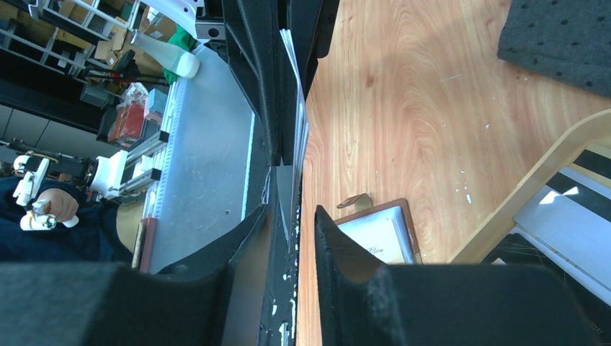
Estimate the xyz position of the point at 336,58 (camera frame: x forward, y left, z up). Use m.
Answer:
(0.464, -0.050, 0.169)

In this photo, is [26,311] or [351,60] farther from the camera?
[351,60]

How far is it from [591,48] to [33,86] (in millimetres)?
4694

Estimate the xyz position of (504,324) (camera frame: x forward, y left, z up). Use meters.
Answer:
(0.030, -0.020, -0.015)

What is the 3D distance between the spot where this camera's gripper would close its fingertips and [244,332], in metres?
0.068

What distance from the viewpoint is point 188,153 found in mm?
730

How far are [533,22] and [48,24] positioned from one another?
492.6cm

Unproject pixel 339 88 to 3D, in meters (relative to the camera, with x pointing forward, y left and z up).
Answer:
(0.441, -0.053, 0.118)

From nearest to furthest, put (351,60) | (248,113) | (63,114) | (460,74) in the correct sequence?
(460,74), (351,60), (248,113), (63,114)

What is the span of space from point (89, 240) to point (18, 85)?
3.684 meters

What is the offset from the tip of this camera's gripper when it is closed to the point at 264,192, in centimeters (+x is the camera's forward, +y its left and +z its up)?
(33.3, 5.3, -1.3)

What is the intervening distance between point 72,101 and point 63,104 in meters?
0.107

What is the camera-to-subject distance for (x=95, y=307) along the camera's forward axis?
0.032 metres

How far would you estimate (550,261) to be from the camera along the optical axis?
219 millimetres

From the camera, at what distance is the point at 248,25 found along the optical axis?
0.414 feet

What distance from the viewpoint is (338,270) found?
0.067 m

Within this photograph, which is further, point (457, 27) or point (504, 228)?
point (457, 27)

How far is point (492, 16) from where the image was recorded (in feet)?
1.033

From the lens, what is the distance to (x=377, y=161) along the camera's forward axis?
362 mm

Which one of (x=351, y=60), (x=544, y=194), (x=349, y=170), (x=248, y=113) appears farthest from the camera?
(x=248, y=113)

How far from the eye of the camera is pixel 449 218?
11.32 inches

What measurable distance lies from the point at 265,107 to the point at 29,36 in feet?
16.142

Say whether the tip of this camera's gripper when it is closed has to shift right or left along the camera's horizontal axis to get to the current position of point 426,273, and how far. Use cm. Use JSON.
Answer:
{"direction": "right", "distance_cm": 1.9}

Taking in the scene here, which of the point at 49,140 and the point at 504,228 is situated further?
the point at 49,140

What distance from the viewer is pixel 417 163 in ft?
1.070

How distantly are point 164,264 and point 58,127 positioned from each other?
388.1 centimetres

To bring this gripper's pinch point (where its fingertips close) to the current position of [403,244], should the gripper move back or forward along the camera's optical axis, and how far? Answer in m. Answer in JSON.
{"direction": "forward", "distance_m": 0.147}
